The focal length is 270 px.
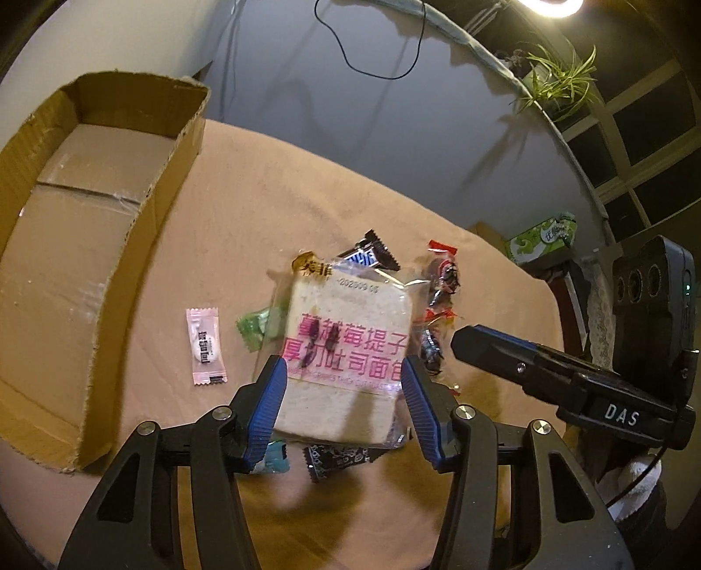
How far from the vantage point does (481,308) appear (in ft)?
0.976

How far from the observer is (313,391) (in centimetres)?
14.2

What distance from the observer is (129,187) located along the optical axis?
14.5 cm

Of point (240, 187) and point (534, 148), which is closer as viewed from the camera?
point (240, 187)

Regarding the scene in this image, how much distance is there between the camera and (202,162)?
0.187 meters

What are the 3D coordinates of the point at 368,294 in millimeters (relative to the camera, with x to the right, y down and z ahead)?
(13, 3, 159)

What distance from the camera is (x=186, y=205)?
17.1 centimetres

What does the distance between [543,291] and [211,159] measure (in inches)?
22.02

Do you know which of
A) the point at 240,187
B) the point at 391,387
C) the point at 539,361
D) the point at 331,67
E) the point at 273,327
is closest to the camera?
the point at 539,361

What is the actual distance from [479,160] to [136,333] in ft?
2.600

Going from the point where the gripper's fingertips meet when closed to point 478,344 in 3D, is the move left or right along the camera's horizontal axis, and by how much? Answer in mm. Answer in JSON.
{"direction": "right", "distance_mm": 67}

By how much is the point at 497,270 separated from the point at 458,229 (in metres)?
0.090

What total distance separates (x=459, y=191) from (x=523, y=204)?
9.59 inches

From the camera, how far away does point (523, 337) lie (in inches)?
12.87

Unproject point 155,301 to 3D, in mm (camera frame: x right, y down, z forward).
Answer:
(-126, 8, 144)

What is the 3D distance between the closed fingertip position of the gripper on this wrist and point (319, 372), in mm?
24

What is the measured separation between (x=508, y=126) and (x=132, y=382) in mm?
797

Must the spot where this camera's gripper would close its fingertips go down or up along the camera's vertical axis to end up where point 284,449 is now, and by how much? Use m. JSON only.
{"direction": "down", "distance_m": 0.065}

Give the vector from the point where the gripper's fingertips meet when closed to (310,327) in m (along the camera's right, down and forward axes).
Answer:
(-0.021, -0.013, 0.020)

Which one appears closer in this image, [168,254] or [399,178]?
[168,254]

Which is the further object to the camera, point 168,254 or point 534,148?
point 534,148

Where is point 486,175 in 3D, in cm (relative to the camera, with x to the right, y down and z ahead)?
(40.4, -33.2, 65.6)

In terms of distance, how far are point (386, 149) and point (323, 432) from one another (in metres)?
0.685

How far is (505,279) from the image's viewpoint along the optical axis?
1.150 feet

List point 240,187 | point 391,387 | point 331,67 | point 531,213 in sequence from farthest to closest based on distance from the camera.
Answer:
point 531,213
point 331,67
point 240,187
point 391,387

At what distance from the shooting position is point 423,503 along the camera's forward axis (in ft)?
0.622

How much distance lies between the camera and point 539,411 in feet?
0.995
